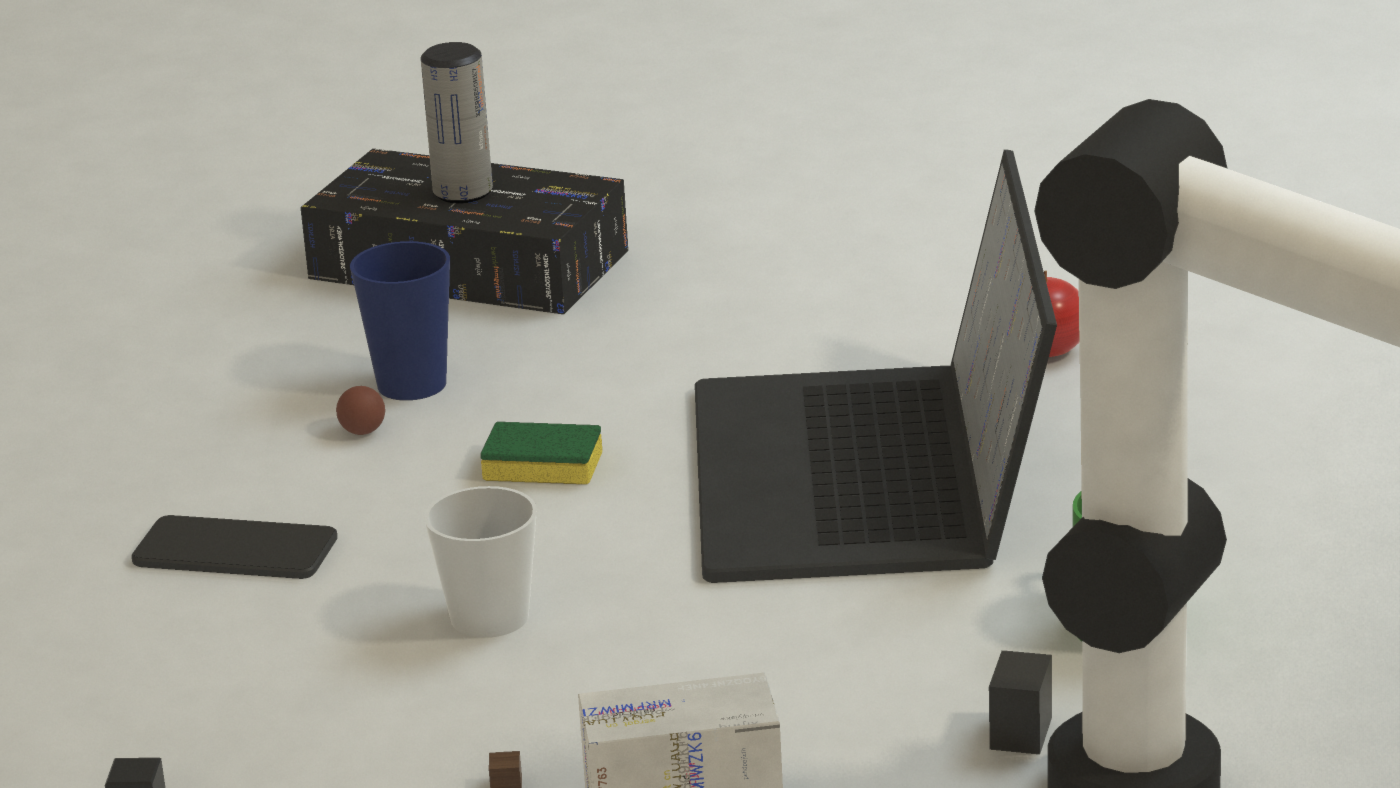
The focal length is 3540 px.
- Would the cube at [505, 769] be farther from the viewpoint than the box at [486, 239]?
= No.
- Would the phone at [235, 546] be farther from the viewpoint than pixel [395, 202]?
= No.
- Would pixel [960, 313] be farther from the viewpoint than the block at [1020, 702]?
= Yes.
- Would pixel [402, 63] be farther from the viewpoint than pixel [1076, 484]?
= Yes.
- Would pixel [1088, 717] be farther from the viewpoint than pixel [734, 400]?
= No.
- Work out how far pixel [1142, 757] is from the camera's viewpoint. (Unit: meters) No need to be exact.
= 2.3
